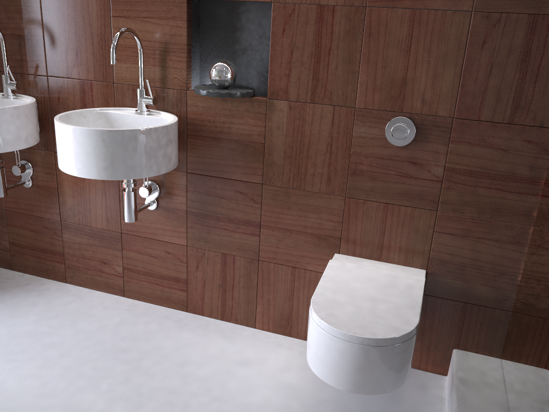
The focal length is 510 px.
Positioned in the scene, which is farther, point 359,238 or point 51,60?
point 51,60

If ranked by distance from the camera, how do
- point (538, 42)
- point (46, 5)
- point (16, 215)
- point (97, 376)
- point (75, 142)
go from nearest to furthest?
point (538, 42) → point (75, 142) → point (97, 376) → point (46, 5) → point (16, 215)

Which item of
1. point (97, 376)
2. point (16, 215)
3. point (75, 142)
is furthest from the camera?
point (16, 215)

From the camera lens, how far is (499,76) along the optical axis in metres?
1.55

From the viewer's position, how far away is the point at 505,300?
1752 millimetres

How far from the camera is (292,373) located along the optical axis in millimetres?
1878

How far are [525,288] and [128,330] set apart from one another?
1477 millimetres

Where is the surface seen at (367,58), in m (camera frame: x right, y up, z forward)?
(0.30, 0.48, 1.65)

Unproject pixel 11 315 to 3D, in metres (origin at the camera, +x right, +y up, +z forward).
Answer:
(-1.10, -0.46, 2.12)

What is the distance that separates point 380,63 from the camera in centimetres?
165

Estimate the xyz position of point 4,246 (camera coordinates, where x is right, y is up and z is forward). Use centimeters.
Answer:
(-130, -19, 244)

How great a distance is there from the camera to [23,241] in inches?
94.3

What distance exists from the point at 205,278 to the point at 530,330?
1.22 metres

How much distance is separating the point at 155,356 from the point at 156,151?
787mm

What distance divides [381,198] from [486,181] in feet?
1.12

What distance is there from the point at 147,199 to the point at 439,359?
4.23ft

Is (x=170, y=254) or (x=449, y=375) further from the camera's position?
(x=170, y=254)

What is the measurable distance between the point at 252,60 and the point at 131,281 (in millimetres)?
1100

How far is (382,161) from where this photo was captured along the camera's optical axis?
5.72ft

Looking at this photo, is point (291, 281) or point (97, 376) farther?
point (291, 281)

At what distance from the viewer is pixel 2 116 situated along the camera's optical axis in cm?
184

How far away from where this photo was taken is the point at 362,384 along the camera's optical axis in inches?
55.8

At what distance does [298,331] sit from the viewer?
207 cm
